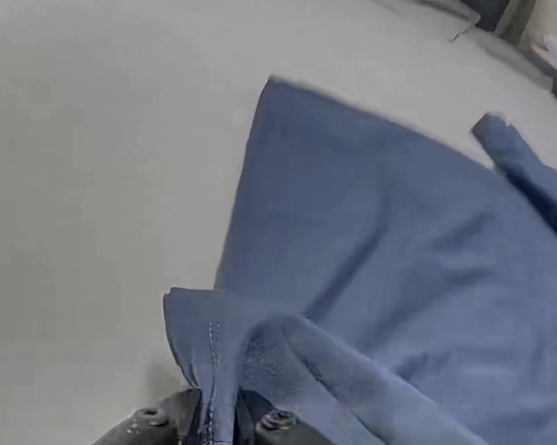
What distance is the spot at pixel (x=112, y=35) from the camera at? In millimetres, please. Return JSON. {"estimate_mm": 359}
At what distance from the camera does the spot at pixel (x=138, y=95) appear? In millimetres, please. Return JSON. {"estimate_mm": 296}
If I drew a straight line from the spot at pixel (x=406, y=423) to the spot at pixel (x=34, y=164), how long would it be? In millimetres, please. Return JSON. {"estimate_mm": 261}
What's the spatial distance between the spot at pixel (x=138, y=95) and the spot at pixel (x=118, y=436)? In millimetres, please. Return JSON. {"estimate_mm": 284}
